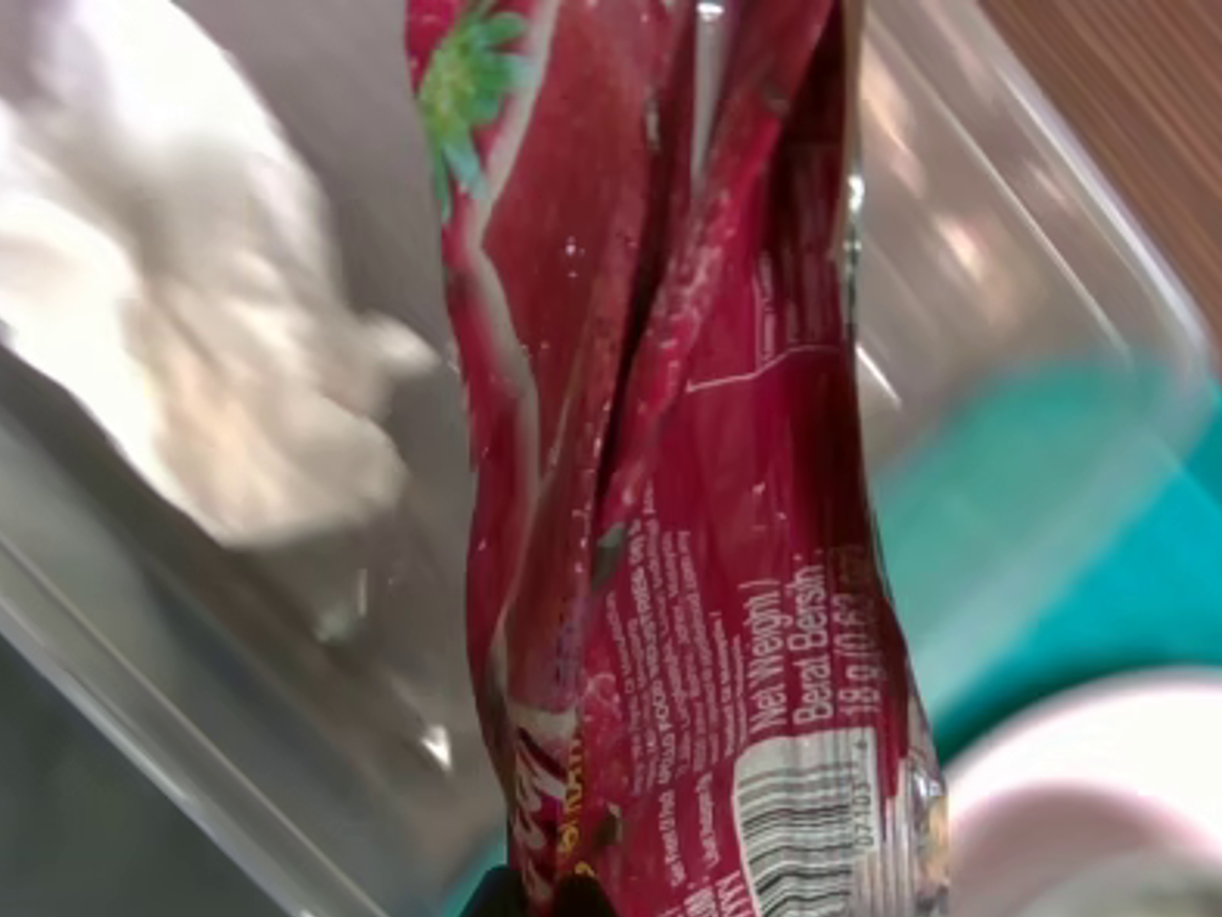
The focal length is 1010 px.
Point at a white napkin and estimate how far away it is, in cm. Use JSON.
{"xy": [116, 203], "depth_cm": 21.6}
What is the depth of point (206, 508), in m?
0.23
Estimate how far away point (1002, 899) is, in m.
0.28
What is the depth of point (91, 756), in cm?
26.8
